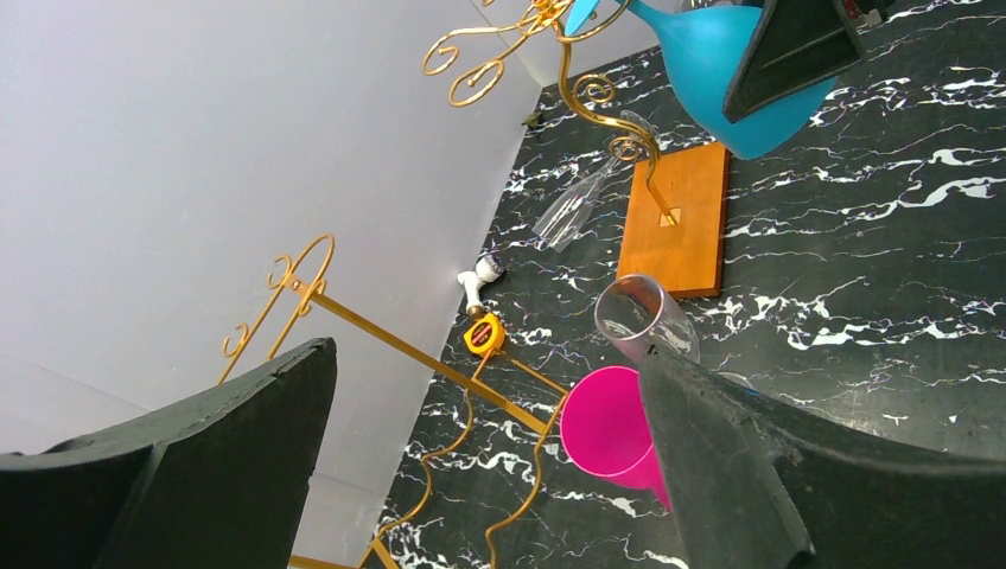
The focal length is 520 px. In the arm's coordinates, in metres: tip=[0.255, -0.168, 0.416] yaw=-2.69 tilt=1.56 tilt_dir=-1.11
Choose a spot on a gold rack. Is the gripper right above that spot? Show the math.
Gold rack: at (312, 295)
Spot straight below the gripper: (800, 566)
Offset right in the image ≈ -0.236 m
Offset up in the image ≈ 0.178 m
Image right, in the arm's axes = (cos(yaw), sin(yaw)) = (cos(-2.69), sin(-2.69)) = (-0.900, -0.436)
Image up, in the arm's axes = (-sin(yaw), cos(yaw)) = (0.436, -0.900)
Move = offset right * image right + offset up * image up = -0.236 * (-0.900, -0.436) + 0.178 * (0.436, -0.900) = (0.290, -0.057) m
Target = tip + move = (0.255, -0.168) + (0.290, -0.057) = (0.545, -0.225) m
Length of the move = sqrt(0.290^2 + (-0.057)^2) = 0.296 m
Lined up (within 0.02 m)? 0.296 >= 0.02, so no
